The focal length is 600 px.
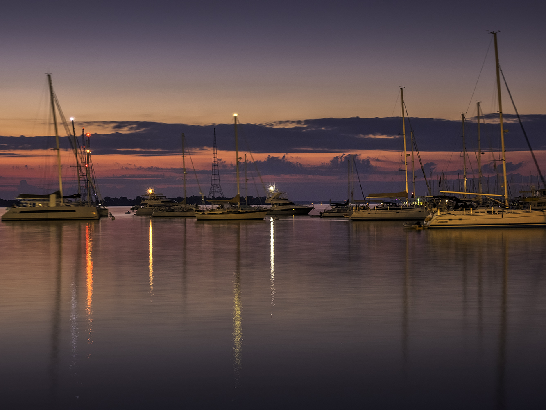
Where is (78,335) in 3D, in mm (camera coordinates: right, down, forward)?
(-4264, 2867, 13289)

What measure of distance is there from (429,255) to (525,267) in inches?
275

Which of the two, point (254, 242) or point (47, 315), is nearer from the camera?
point (47, 315)

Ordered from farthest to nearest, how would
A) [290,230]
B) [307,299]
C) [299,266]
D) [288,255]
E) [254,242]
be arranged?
[290,230], [254,242], [288,255], [299,266], [307,299]

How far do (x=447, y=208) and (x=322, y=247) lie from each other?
96.9 ft

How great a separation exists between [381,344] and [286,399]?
3785mm

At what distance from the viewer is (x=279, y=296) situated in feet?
61.2

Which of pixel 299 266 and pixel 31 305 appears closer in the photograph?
pixel 31 305

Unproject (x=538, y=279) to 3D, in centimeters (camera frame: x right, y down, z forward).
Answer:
(987, 277, 2231)

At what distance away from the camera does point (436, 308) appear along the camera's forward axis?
16211 mm

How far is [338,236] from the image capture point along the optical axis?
53.7 meters

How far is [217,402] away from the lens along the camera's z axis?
8.78 metres

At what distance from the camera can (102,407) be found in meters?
8.65

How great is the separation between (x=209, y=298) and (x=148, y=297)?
194cm

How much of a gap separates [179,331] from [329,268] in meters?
14.1

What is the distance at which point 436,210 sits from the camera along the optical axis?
215 feet

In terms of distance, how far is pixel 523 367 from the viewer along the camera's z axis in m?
10.4

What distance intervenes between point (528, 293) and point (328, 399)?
40.6 feet

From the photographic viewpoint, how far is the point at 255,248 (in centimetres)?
3955

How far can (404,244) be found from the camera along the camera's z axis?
41.7 m

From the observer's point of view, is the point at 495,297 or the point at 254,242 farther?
the point at 254,242

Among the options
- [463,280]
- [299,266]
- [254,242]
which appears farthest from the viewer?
[254,242]

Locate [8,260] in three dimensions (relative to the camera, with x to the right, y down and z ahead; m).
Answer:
(-13.94, 2.95, 31.96)
